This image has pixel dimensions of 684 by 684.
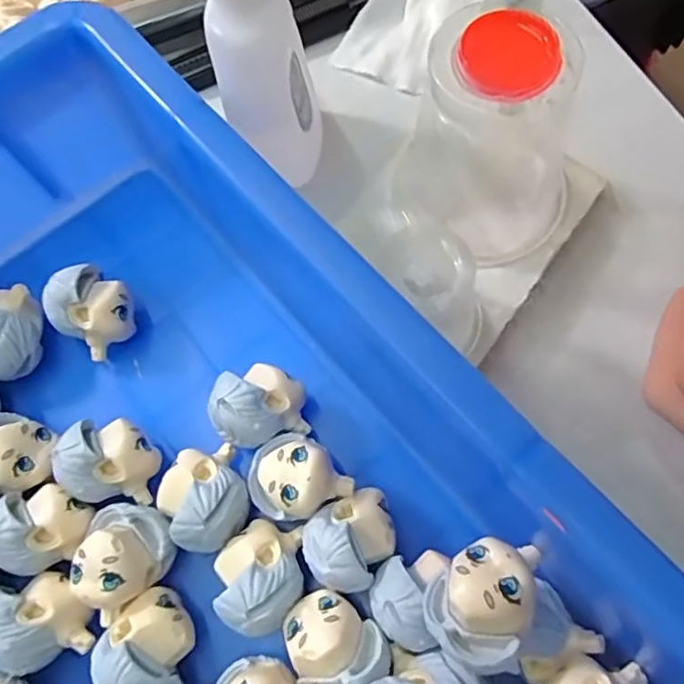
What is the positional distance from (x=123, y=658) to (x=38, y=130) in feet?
0.522

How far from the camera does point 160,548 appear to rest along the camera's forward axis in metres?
0.167

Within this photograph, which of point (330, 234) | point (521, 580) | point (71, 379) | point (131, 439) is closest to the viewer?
point (521, 580)

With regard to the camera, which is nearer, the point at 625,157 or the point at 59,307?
the point at 59,307

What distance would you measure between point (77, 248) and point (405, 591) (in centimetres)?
16.5

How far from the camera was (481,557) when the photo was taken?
135mm

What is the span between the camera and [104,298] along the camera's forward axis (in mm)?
191

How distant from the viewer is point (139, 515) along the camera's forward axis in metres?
0.169

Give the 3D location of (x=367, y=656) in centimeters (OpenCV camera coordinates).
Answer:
(0.7, 7.9, 15.2)

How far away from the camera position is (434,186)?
0.686ft

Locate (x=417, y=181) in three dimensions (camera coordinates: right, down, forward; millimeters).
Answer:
(26, -56, 211)

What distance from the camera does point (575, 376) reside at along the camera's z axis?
19.2cm

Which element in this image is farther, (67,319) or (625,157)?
(625,157)

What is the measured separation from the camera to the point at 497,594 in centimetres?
12.8

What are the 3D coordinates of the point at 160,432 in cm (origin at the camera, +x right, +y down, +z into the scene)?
(-5.7, 2.8, 19.3)

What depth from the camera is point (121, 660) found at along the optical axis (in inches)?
5.92

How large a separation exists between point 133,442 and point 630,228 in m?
0.179

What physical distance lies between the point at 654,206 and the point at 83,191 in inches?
8.13

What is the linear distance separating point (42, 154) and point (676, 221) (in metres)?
0.219

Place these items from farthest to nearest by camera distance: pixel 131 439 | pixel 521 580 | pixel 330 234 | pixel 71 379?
pixel 71 379, pixel 131 439, pixel 330 234, pixel 521 580

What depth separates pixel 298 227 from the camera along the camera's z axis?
0.515 ft

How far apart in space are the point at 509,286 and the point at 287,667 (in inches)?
5.10

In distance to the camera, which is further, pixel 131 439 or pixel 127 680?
pixel 131 439
